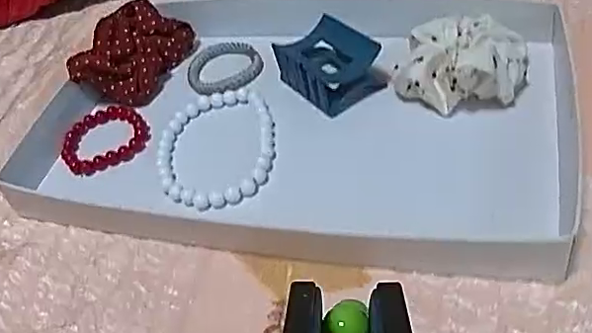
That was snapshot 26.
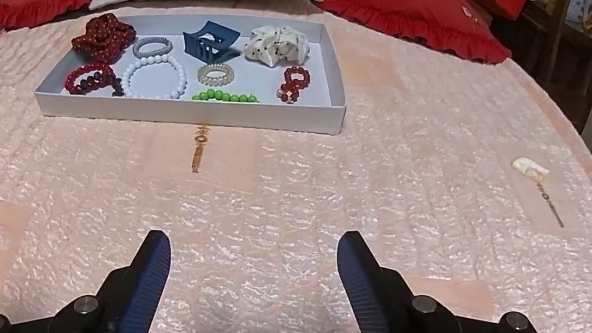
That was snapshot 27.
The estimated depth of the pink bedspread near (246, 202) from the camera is 26.6 centimeters.
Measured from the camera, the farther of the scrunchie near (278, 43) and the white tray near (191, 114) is the scrunchie.
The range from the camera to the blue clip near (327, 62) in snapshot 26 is 41.0 centimeters.
